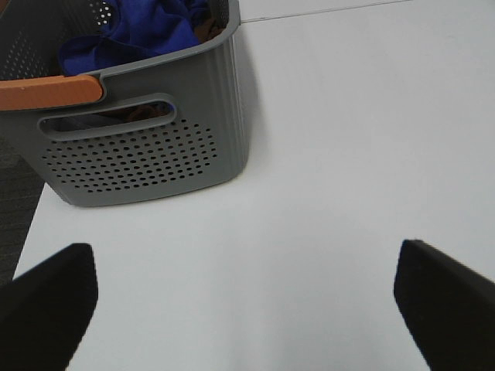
Direction in the image for moving the orange handle at (50, 92) to the grey perforated basket at (138, 154)? Answer up or down.

down

To get the grey perforated basket at (138, 154) over to the orange handle at (50, 92), would it have to go right or left in the image?

left

Is it true that advancing the gripper 20 cm would make its fingertips undershoot the grey perforated basket at (138, 154)? (Y/N)

Y

